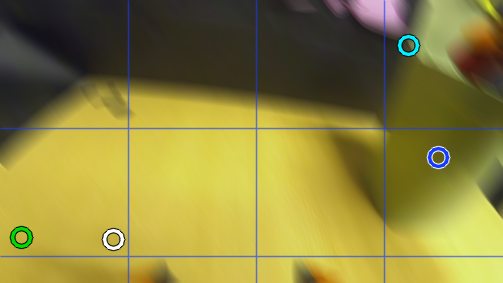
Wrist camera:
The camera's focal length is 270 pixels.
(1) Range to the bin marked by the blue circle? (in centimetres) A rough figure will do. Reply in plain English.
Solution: The bin marked by the blue circle sits 28 cm from the camera.
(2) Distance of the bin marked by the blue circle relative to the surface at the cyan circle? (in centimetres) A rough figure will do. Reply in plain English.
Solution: A string stretched from the surface at the cyan circle to the bin marked by the blue circle would measure 42 cm.
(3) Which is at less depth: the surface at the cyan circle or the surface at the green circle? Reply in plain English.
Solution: Checking the surface at the cyan circle against the surface at the green circle, the one with less depth is the surface at the green circle.
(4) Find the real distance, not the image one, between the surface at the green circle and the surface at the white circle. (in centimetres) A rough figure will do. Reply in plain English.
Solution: A straight line from the surface at the green circle to the surface at the white circle would be 13 cm long.
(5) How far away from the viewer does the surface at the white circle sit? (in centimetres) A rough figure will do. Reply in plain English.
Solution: The distance between the lens and the surface at the white circle is 27 cm.
